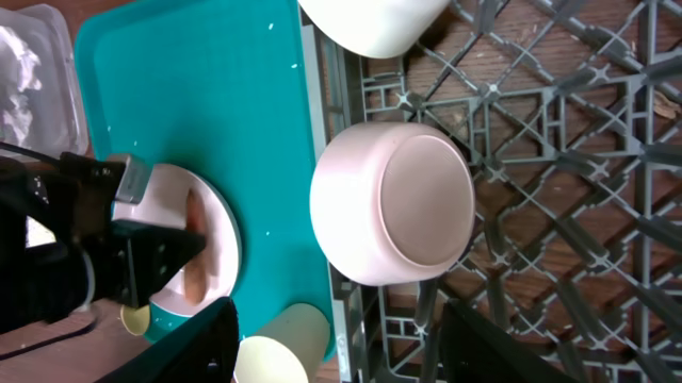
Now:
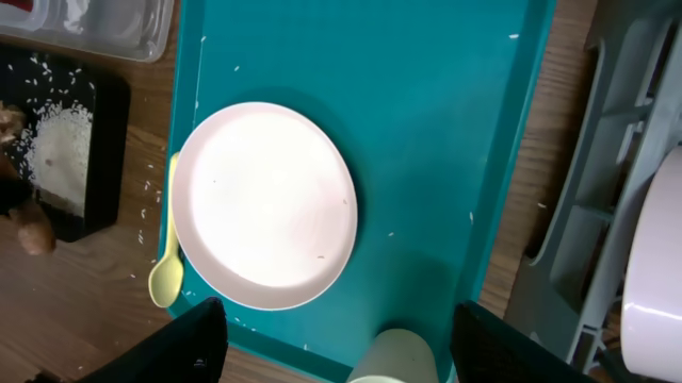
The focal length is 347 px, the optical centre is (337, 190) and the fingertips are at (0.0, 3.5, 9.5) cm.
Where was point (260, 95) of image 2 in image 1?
[157, 159]
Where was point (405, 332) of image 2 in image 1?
[300, 305]
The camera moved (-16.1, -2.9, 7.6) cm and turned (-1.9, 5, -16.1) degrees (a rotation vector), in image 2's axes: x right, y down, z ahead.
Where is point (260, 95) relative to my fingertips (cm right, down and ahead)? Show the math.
Match in image 1: (157, 159)
Lens distortion: small
Without the rotation = (157, 159) rotated by (1.9, -5, 16.1) degrees = (134, 90)
Parallax in x = 134 − 260 = -126 px
Pixels from centre = 134 − 337 = -203 px
Depth = (focal length × move right − pixels from centre × move ahead) / parallax = (347 × (-16.1) − (-203) × 7.6) / (-126) = (-5586.7 − (-1542.8)) / (-126) = -4043.9 / (-126) = 32.1 cm
Right of the camera = (x − centre x) × depth / focal length = (260 − 337) × 32.1 / 347 = -7.1 cm
Down from the camera = (y − centre y) × depth / focal length = (95 − 190) × 32.1 / 347 = -8.8 cm
Offset = (right, down, depth) − fingertips = (-7.1, -8.8, 32.1) − (0.0, 3.5, 9.5) = (-7.1, -12.3, 22.6) cm
If I closed now, would that point be between the fingertips? no
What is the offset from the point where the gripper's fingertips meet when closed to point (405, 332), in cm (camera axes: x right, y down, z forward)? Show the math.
Match in image 1: (300, 305)
Lens distortion: small
Without the rotation = (300, 305) rotated by (1.9, -5, 16.1) degrees = (241, 275)
Parallax in x = 241 − 405 = -164 px
Pixels from centre = 241 − 337 = -96 px
Depth = (focal length × move right − pixels from centre × move ahead) / parallax = (347 × (-16.1) − (-96) × 7.6) / (-164) = (-5586.7 − (-729.6)) / (-164) = -4857.1 / (-164) = 29.6 cm
Right of the camera ≈ 5.8 cm
Down from the camera ≈ 12.3 cm
Offset = (right, down, depth) − fingertips = (5.8, 12.3, 29.6) − (0.0, 3.5, 9.5) = (5.8, 8.8, 20.1) cm
If I closed now, would that point be between the fingertips? no
